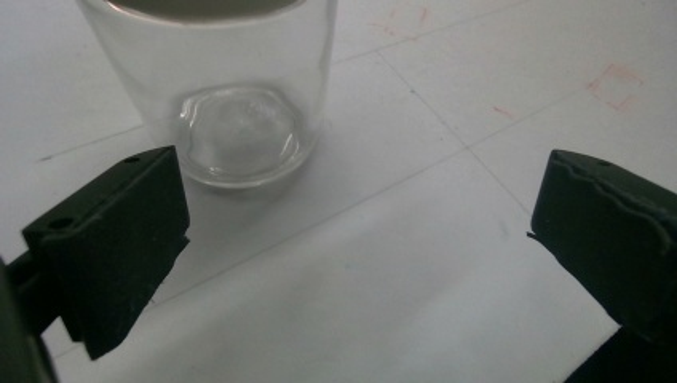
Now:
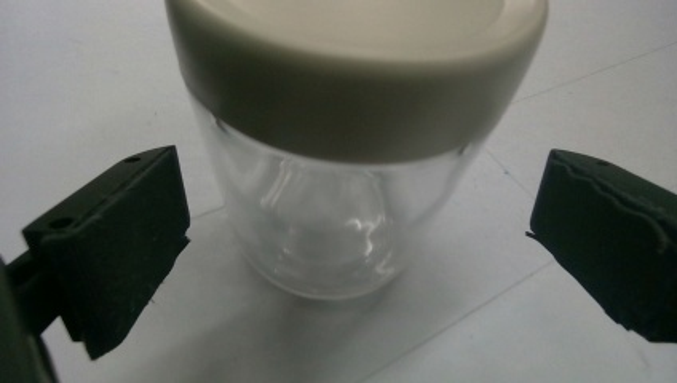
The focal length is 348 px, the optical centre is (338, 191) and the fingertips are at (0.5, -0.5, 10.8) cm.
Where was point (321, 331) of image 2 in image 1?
[241, 212]
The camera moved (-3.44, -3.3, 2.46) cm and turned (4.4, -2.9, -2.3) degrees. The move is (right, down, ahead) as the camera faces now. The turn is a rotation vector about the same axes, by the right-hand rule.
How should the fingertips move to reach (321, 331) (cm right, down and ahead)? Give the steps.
Match in image 1: (241, 212)
Lens distortion: small
With the camera's turn undone = (241, 212) rotated by (-4.4, 2.9, 2.3) degrees = (258, 235)
Shift in y = 235 − 331 = -96 px
Pixels from centre = 235 − 191 = 44 px
Depth = (focal length × move down − pixels from centre × move ahead) / shift = (348 × (-3.3) − 44 × 2.46) / (-96) = (-1148.4 − 108.24) / (-96) = -1256.64 / (-96) = 13.1 cm
Right of the camera = (x − centre x) × depth / focal length = (321 − 338) × 13.1 / 348 = -0.6 cm
Down from the camera = (y − centre y) × depth / focal length = (331 − 191) × 13.1 / 348 = 5.3 cm
From the fingertips = (right, down, depth) − fingertips = (-0.6, 5.3, 13.1) − (0.5, -0.5, 10.8) = (-1.1, 5.8, 2.3) cm
Is that point where the fingertips would close? no
